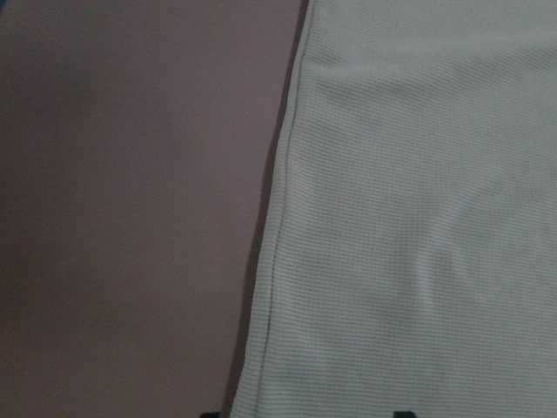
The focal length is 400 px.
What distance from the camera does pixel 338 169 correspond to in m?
0.21

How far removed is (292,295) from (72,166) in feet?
0.38

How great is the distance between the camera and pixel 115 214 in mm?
182

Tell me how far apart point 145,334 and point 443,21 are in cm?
24.0

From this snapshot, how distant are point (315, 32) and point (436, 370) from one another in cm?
18.7

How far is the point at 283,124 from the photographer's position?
0.677 feet

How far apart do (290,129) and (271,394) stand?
0.412 ft

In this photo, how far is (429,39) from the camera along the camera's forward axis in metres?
0.24

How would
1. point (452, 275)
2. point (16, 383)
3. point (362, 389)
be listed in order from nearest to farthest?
point (16, 383) < point (362, 389) < point (452, 275)

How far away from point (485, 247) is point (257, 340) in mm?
133

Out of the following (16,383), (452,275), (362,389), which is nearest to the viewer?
(16,383)

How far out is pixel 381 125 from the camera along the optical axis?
0.22 metres

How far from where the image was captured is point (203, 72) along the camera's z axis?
204 millimetres

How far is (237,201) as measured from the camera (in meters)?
0.20

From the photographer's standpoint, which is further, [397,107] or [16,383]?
[397,107]

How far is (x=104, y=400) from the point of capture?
0.547 feet

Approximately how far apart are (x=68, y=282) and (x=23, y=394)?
46 mm

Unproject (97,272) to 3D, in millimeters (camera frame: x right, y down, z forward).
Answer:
(-78, 26, 175)

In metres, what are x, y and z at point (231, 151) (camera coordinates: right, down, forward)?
(-0.024, -0.029, 0.200)

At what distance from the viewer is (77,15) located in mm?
195

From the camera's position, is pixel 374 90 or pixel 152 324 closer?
pixel 152 324

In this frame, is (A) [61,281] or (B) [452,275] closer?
(A) [61,281]

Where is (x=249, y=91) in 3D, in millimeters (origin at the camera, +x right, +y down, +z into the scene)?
(-15, -62, 208)
